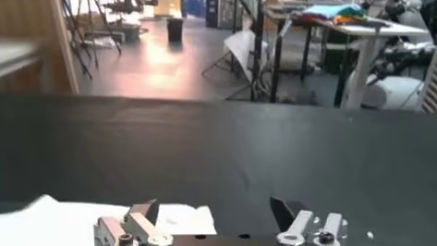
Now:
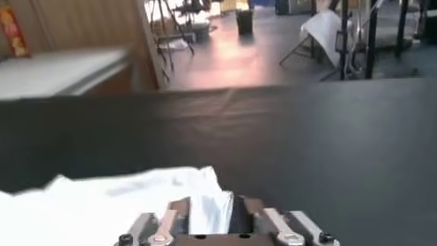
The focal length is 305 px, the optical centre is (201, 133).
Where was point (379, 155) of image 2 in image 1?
[207, 162]
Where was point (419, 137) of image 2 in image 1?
[240, 150]
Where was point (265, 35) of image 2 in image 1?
[193, 45]
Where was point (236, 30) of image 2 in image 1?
[166, 36]
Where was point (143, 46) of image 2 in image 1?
[56, 43]
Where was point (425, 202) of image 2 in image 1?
[220, 196]
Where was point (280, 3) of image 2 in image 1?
[210, 15]
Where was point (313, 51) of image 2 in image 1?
[232, 66]
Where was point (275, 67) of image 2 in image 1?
[198, 76]
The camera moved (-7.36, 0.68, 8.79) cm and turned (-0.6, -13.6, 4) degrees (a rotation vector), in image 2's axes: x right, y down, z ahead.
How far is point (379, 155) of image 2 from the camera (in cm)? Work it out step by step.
Match in image 1: (207, 162)
Lens distortion: small
Without the rotation = (207, 162) rotated by (0.6, 13.6, -4) degrees = (283, 157)
Disparity in x = 283 - 379 = -96 px
Pixels from centre = 283 - 201 = 82 px
Depth = (focal length * move right - pixels from centre * move ahead) / disparity = (305 * (-7.36) - 82 * 8.79) / (-96) = (-2244.8 - 720.78) / (-96) = -2965.58 / (-96) = 30.9 cm
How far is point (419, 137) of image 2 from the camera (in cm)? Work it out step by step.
Match in image 1: (240, 150)
Lens distortion: small
Without the rotation = (240, 150) rotated by (0.6, 13.6, -4) degrees = (318, 142)
Disparity in x = 318 - 419 = -101 px
Pixels from centre = 318 - 201 = 117 px
Depth = (focal length * move right - pixels from centre * move ahead) / disparity = (305 * (-7.36) - 117 * 8.79) / (-101) = (-2244.8 - 1028.43) / (-101) = -3273.23 / (-101) = 32.4 cm
